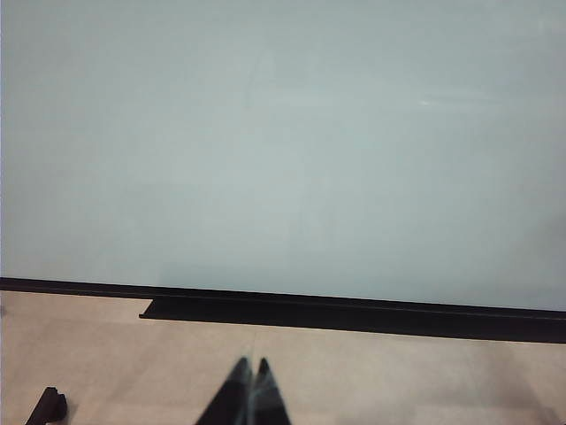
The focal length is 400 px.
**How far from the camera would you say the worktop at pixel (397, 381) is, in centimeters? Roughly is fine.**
42

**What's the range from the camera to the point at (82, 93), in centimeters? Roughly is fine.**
44

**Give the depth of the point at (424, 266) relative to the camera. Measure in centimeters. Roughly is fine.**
51

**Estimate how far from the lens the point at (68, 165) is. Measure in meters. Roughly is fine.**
0.49

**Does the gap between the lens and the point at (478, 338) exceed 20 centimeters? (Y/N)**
Y

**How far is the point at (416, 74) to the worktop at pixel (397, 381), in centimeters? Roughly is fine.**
31

